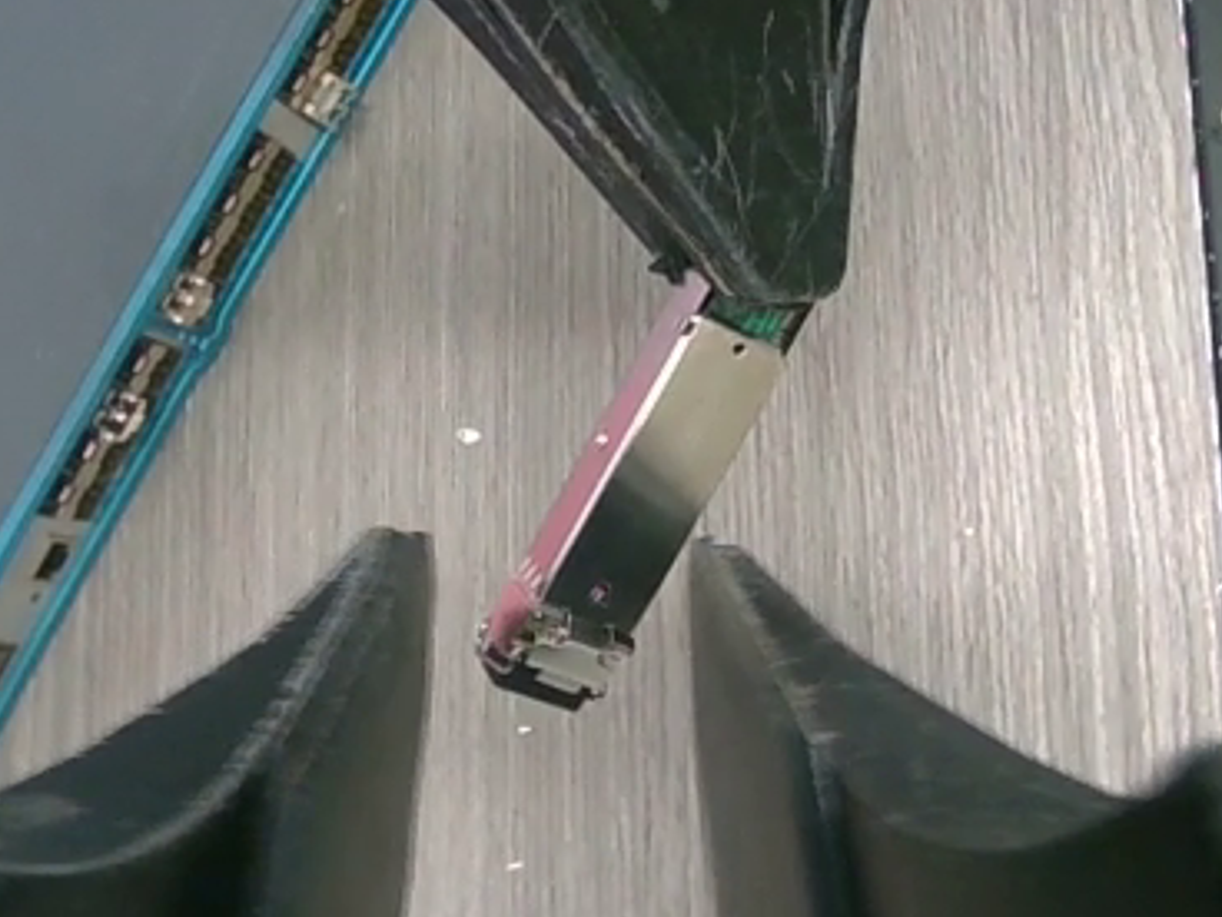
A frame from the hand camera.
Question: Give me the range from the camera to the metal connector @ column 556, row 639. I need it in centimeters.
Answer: 14.6 centimeters

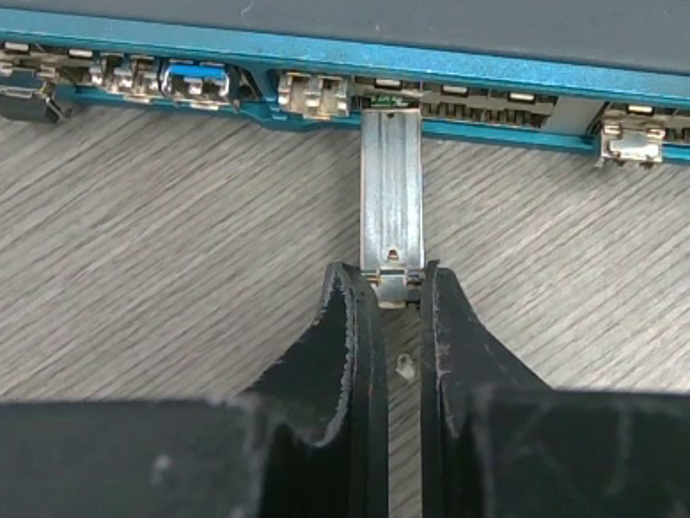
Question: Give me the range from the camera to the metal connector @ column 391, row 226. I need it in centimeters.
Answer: 14.9 centimeters

